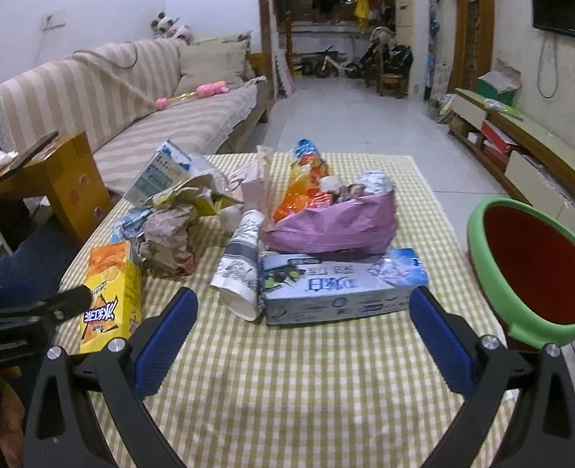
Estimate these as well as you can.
[INFO] depth order the point at (491,151) vs the point at (185,412) - farther: point at (491,151)
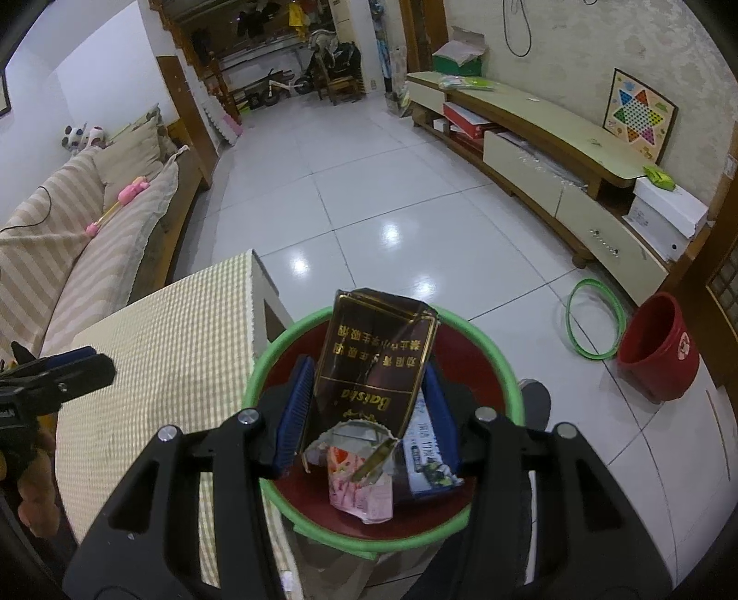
[INFO] depth order the point at (481,181) vs the point at (551,373) - farther: point at (481,181)
